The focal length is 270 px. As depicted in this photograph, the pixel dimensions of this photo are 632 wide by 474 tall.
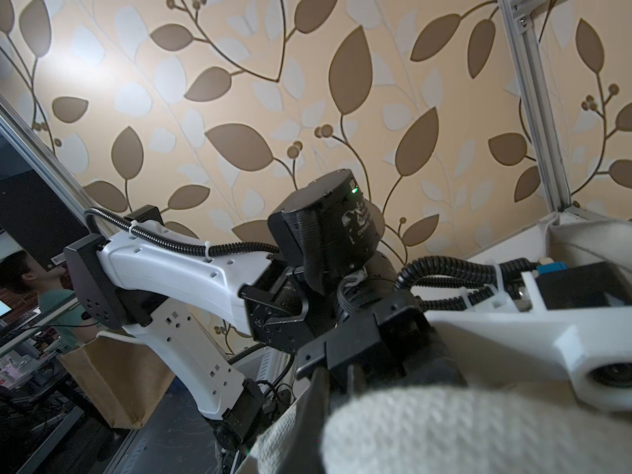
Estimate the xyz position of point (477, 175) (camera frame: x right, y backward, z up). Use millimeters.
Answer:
(394, -611, 139)

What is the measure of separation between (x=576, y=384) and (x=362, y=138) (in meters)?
0.574

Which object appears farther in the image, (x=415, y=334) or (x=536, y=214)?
(x=536, y=214)

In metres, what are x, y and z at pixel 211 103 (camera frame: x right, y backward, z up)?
(-0.226, -0.604, 0.278)

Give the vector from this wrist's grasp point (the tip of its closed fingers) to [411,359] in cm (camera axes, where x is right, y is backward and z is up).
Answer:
(3.2, -1.2, 0.1)

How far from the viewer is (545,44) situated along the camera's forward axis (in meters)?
0.465

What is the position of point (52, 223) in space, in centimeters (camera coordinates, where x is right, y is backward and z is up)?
(-64.3, -71.7, 3.3)

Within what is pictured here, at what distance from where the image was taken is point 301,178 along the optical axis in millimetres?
648

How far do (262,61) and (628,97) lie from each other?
64.6 cm

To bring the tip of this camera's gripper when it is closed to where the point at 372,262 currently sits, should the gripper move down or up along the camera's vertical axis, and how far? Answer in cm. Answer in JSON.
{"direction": "up", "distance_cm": 3.1}

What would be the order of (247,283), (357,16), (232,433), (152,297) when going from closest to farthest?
(247,283)
(152,297)
(232,433)
(357,16)

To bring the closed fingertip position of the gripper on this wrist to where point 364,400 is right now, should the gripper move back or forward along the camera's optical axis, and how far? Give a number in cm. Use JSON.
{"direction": "back", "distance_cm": 2.3}

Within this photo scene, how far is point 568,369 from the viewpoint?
0.097 m

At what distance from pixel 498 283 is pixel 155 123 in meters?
0.724

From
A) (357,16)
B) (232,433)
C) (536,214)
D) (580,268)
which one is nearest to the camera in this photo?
(580,268)

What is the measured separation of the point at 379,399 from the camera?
0.068 meters

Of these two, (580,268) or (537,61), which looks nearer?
(580,268)

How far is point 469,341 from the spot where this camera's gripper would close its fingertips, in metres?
0.073

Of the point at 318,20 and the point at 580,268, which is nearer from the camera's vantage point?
the point at 580,268

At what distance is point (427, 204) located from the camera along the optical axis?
2.120ft

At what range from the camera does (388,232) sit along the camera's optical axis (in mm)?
681

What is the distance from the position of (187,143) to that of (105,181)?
0.760 feet

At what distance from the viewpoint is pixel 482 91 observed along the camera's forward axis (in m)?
0.546

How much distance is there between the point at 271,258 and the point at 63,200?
2.323ft

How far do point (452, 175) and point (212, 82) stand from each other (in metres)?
0.581

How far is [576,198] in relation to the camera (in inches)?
22.06

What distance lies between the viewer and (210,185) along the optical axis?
672mm
